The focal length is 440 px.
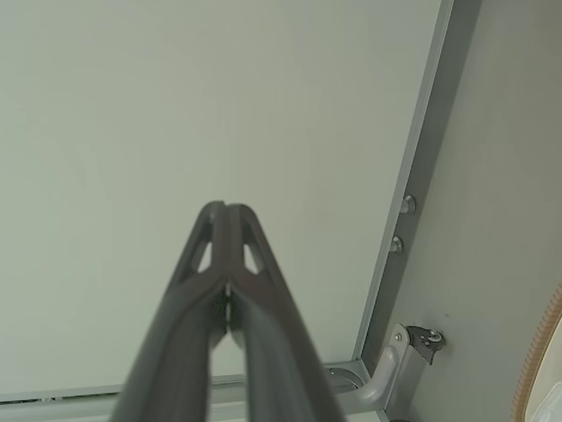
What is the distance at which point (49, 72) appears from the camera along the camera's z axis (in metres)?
0.59

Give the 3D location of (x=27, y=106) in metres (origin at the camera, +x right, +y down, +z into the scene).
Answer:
(-0.370, -0.154, 0.600)

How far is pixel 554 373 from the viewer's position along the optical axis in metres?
0.47

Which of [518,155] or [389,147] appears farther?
[389,147]

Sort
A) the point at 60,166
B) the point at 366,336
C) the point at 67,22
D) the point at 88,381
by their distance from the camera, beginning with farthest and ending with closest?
1. the point at 366,336
2. the point at 88,381
3. the point at 60,166
4. the point at 67,22

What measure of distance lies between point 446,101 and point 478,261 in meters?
0.28

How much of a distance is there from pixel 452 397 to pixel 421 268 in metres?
0.24

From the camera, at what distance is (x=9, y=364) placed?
83.6cm

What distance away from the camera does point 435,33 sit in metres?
0.71

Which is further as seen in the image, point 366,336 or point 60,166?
point 366,336

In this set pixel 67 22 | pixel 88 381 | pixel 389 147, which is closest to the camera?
pixel 67 22

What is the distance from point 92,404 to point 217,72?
0.73m

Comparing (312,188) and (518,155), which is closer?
(518,155)

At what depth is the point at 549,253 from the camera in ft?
2.11

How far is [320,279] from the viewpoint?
923 mm

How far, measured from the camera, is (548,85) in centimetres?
63.2

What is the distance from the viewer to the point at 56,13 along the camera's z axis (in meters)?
0.56

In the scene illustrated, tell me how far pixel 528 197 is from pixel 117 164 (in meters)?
0.61

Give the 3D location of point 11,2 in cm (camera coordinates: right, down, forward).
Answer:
(-35.3, -27.6, 53.1)

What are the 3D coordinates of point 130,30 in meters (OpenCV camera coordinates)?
(-0.210, -0.254, 0.594)

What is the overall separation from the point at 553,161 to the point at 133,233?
636 millimetres

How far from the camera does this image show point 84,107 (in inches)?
24.63

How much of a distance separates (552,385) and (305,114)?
476mm
